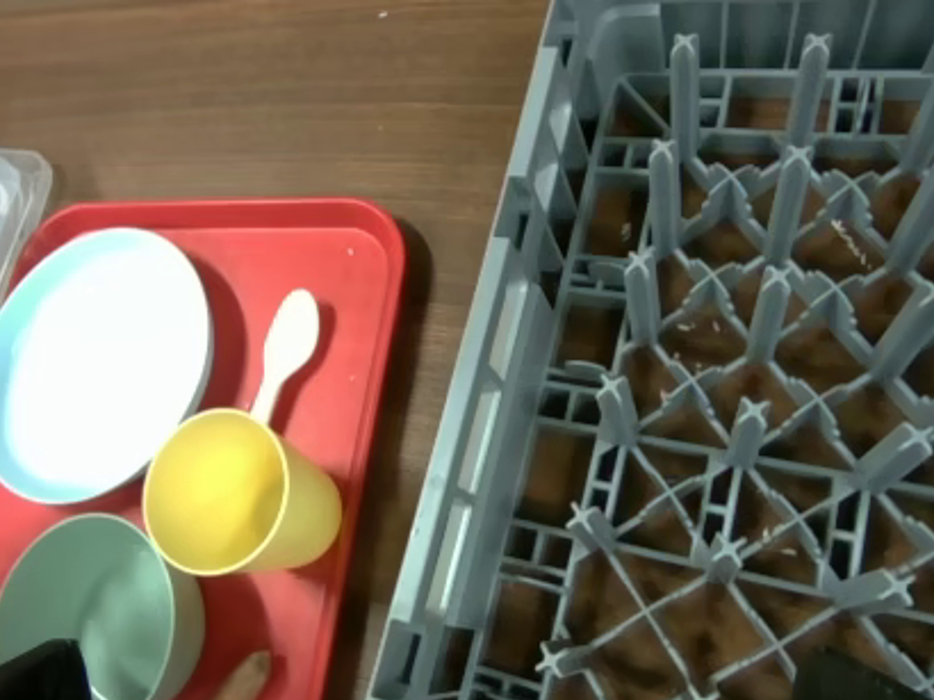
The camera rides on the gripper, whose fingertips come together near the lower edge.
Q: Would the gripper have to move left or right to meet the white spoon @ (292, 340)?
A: left
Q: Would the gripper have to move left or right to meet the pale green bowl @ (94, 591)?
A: left
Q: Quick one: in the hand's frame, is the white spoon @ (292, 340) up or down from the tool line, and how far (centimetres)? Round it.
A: The up/down offset of the white spoon @ (292, 340) from the tool axis, in the tool frame, is 7 centimetres down.
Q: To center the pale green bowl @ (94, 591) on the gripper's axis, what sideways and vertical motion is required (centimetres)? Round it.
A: Shift 20 centimetres to the left and 21 centimetres down.
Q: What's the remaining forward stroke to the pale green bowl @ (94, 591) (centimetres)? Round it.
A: Close to 27 centimetres.
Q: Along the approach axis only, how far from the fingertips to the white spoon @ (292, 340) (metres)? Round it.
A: That'd be 0.34 metres.
